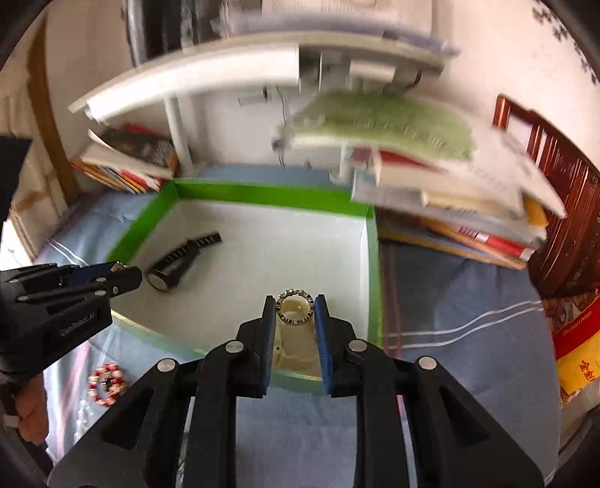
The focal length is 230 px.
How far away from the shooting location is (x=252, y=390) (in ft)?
0.213

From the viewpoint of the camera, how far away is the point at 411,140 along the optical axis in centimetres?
16.8

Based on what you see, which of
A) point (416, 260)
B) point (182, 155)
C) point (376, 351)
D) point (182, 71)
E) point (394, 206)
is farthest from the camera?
point (182, 155)

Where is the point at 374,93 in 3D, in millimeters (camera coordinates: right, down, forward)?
(114, -222, 275)

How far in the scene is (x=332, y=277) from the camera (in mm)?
262

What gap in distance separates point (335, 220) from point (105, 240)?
1.285 ft

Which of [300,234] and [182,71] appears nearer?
[182,71]

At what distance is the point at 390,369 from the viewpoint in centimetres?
6.5

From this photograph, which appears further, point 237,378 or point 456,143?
point 456,143

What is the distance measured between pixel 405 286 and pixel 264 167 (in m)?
0.378

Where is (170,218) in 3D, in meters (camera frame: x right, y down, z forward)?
(-0.181, -0.037, 0.294)

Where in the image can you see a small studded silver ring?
(294,306)

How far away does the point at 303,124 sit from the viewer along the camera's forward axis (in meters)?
0.214

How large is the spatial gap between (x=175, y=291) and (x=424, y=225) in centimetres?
32.8

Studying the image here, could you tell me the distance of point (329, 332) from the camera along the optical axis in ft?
0.295

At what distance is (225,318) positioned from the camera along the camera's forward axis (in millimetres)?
225

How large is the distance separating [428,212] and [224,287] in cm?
24.6

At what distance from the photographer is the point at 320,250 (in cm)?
28.9
